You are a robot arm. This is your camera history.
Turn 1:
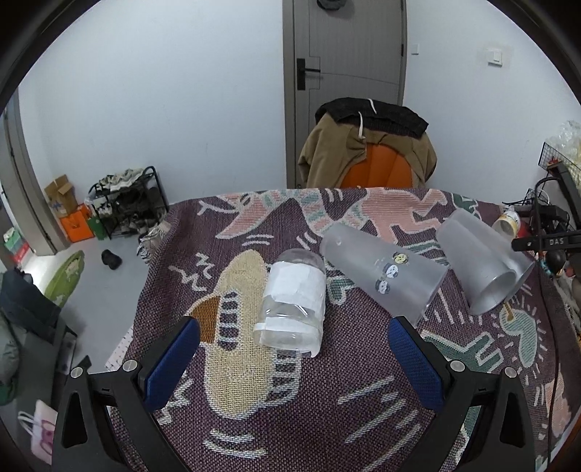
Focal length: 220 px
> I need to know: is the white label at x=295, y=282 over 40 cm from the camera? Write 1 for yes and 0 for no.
0
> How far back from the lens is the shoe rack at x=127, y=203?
134.1 cm.
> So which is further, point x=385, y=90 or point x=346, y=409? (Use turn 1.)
Point x=385, y=90.
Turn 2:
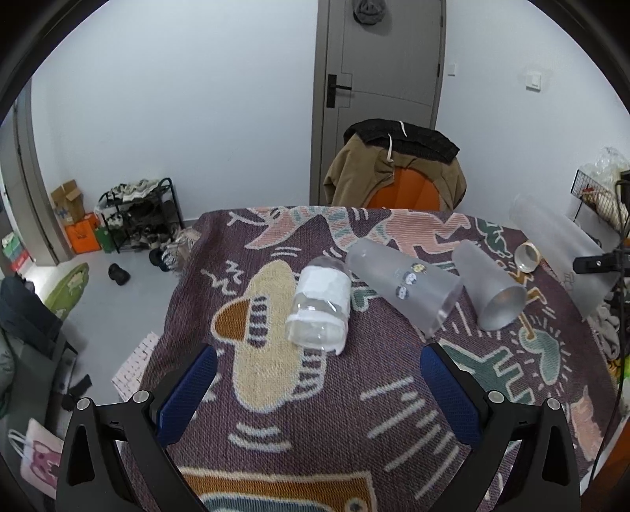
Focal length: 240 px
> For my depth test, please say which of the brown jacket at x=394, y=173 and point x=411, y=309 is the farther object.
The brown jacket at x=394, y=173.
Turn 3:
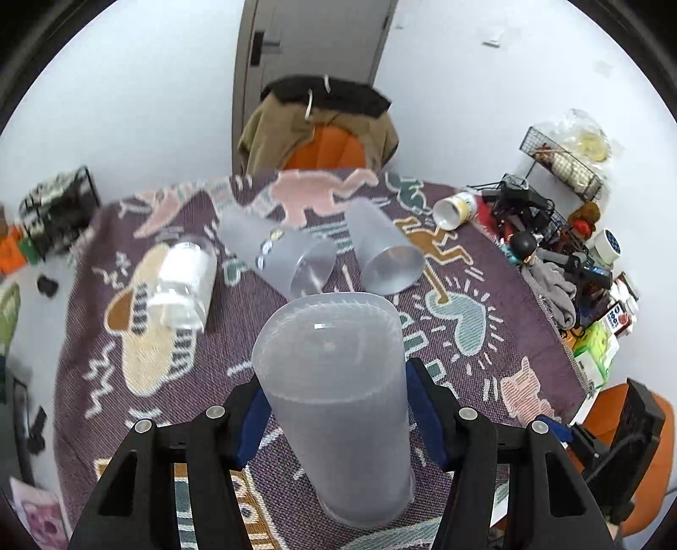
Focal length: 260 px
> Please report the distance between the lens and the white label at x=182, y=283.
22.6 cm.
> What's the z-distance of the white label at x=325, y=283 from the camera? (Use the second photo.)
25.4 cm.
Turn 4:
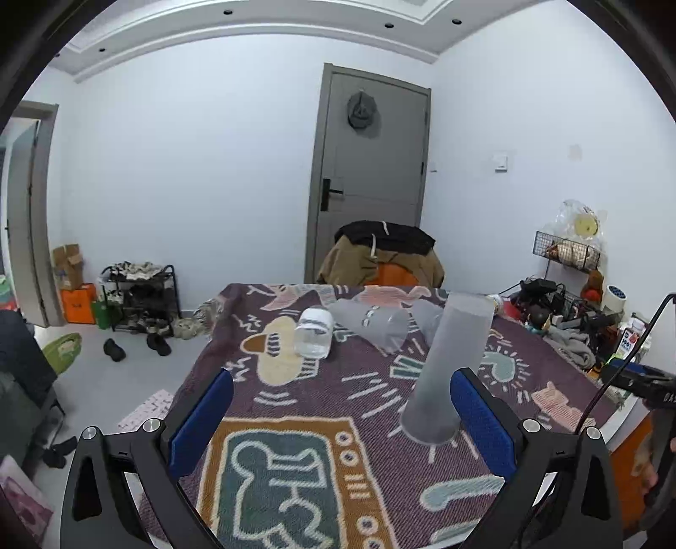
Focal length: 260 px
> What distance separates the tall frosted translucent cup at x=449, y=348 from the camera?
24.4 cm.
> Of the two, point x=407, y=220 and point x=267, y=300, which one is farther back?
Point x=407, y=220.
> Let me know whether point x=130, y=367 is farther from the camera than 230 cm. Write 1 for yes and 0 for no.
0
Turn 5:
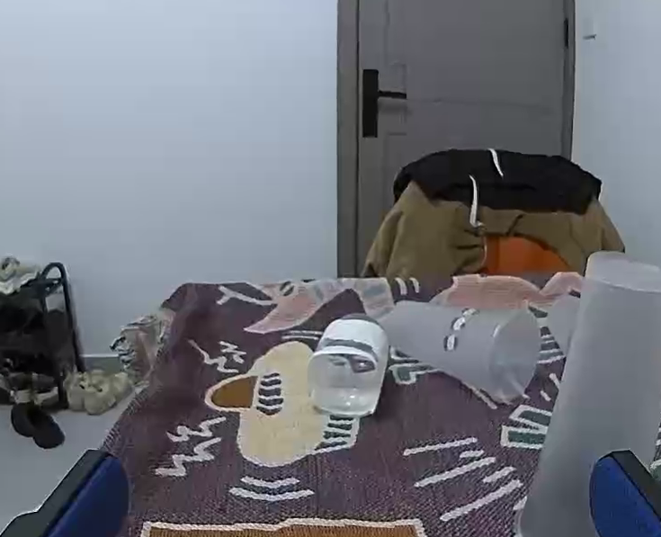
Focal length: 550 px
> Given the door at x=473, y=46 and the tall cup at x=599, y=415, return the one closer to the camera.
The tall cup.
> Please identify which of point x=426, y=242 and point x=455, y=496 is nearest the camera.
Point x=455, y=496.
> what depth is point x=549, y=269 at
125.6 cm.
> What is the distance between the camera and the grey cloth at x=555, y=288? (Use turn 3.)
40.7 cm.
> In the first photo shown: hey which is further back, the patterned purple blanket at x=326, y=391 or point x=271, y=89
Point x=271, y=89.
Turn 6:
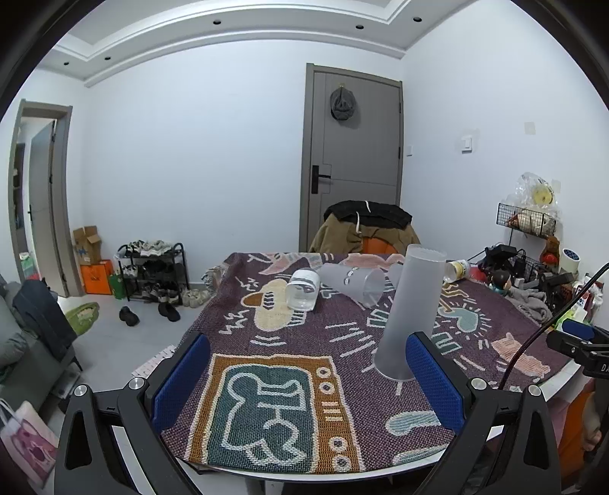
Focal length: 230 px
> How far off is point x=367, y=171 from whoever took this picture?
183.3 cm.
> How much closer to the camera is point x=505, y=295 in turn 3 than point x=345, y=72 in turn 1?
71.6 cm.
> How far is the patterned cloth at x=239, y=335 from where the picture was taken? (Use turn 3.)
27.4 cm.
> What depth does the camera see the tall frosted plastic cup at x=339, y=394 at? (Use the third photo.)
8.0 cm.
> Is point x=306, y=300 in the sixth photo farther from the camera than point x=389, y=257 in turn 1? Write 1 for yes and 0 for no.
1
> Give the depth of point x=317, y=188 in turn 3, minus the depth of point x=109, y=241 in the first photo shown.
-104.6 cm.
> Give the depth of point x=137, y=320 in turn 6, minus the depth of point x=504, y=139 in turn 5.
-48.2 cm.
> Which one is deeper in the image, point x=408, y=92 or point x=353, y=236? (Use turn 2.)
Point x=408, y=92.
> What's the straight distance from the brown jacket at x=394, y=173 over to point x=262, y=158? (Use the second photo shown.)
95.2 cm.
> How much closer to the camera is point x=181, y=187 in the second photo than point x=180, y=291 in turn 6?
30.3 cm.
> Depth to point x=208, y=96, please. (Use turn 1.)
114.6 cm.
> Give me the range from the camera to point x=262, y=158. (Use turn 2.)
148.9 cm.
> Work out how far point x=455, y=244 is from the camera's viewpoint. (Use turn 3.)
46.4 cm.
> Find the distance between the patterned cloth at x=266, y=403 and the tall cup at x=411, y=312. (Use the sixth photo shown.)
21.3 cm.
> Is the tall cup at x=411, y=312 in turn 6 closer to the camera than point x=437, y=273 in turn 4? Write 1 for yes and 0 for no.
1
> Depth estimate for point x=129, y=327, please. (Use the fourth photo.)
153.5 cm.
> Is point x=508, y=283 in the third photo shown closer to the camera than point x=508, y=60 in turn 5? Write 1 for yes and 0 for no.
1
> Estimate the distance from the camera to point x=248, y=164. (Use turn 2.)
150.2 cm.
